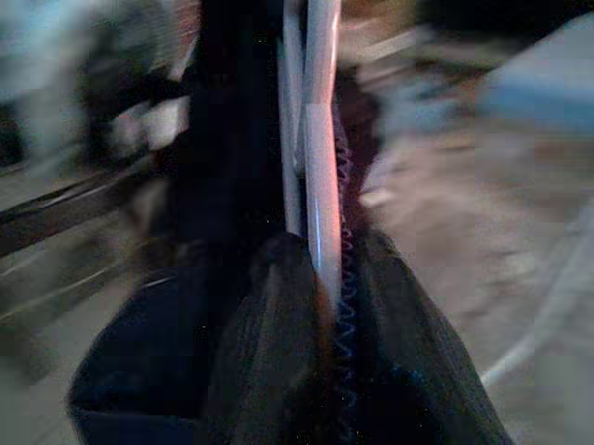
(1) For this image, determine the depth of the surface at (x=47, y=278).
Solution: About 34.1 in from the camera.
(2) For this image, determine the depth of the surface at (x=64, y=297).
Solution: About 35.8 in from the camera.
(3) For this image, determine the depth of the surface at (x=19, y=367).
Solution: About 34.1 in from the camera.
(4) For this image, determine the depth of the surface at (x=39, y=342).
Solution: About 35.0 in from the camera.
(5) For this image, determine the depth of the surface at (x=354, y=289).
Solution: About 2.9 in from the camera.
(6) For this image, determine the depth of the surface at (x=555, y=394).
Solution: About 33.6 in from the camera.
